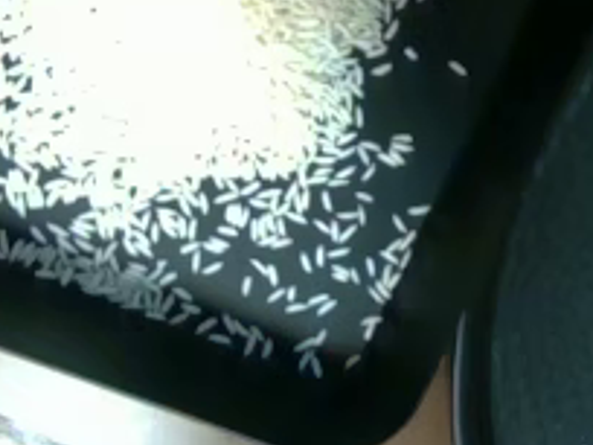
<question>How distant is pixel 510,33 from pixel 364,234?
A: 1.3 in
B: 4.4 in
C: 2.9 in
D: 1.9 in</question>
<answer>C: 2.9 in</answer>
<question>camera to pixel 321,423 distance pls
A: 40.4 in
B: 79.1 in
C: 20.7 in
D: 10.6 in</question>
<answer>D: 10.6 in</answer>
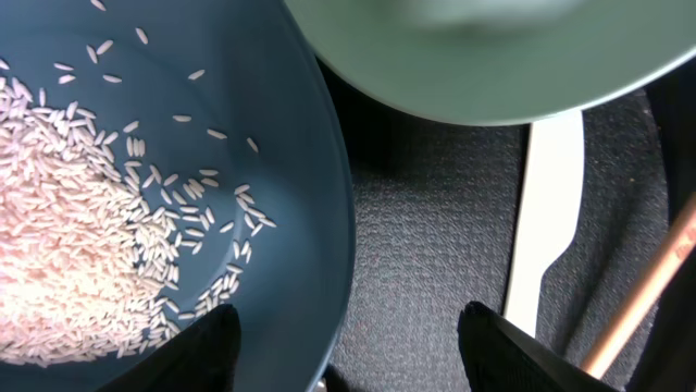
<question>How distant is pixel 410,39 from pixel 169,149?
A: 16.9 in
B: 3.7 in
C: 1.8 in
D: 7.9 in</question>
<answer>B: 3.7 in</answer>
<question>camera to pixel 583,304 distance pls
A: 5.7 in
B: 4.0 in</question>
<answer>A: 5.7 in</answer>
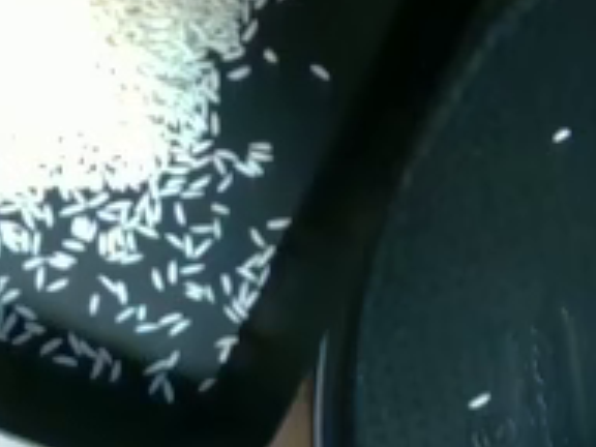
<question>How distant is pixel 336,209 from pixel 7,442?
A: 1.0 in
B: 2.7 in
C: 1.6 in
D: 4.4 in</question>
<answer>D: 4.4 in</answer>
<question>camera to pixel 7,442 distance pls
A: 22.6 in
B: 11.1 in
C: 46.2 in</question>
<answer>B: 11.1 in</answer>
